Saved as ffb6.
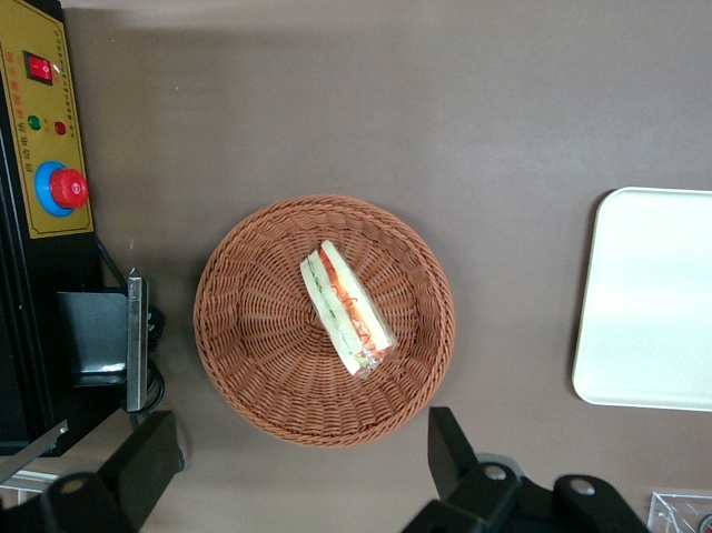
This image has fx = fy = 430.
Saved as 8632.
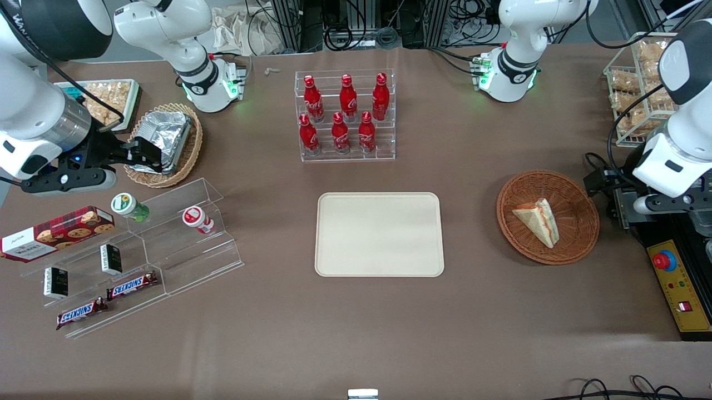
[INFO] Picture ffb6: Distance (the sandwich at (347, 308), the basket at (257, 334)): 13.7 centimetres
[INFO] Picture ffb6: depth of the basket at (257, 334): 52.6 centimetres
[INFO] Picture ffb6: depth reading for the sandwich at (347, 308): 45.6 centimetres
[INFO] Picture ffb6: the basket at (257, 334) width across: 28.8 centimetres
